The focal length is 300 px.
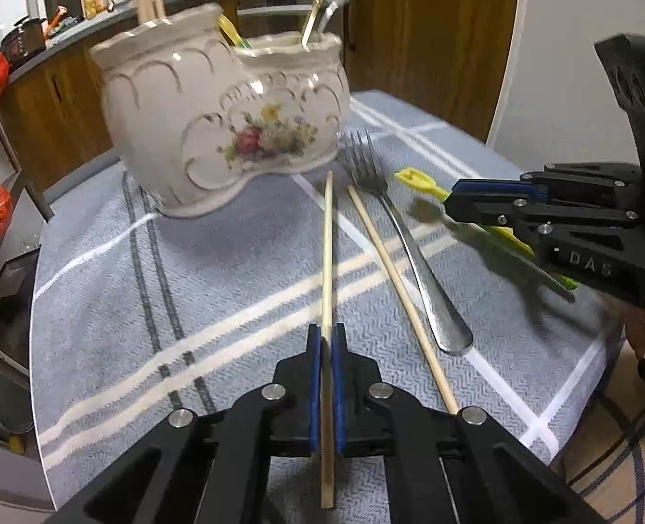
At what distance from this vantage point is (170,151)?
14.3 cm

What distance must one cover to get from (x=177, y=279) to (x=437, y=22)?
20.75 inches

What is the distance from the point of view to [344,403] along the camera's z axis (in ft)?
0.243

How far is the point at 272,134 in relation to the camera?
0.181 metres

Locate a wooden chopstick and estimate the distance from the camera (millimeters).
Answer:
(328, 246), 170 millimeters

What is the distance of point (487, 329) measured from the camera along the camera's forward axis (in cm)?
13.5

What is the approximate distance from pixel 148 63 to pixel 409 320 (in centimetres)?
18.9

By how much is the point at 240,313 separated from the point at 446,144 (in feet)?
0.778

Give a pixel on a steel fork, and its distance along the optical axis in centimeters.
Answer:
(417,260), 16.5 centimeters

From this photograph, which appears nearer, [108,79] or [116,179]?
[108,79]

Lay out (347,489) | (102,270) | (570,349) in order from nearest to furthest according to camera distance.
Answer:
(347,489), (570,349), (102,270)

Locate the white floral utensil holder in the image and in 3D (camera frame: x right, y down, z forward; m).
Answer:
(226, 116), at (-0.055, -0.084, 0.150)

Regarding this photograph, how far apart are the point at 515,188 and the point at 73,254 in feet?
1.015

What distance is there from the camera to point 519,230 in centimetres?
12.2

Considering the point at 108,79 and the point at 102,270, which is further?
the point at 102,270

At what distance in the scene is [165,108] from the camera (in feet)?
0.410

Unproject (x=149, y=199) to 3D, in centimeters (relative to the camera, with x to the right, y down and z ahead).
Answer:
(-14.1, -5.1, 20.9)

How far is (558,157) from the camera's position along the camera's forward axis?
23.7 centimetres

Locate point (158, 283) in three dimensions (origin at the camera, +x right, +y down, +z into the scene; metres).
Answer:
(-0.098, 0.013, 0.158)

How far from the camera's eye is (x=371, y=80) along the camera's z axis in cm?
55.4
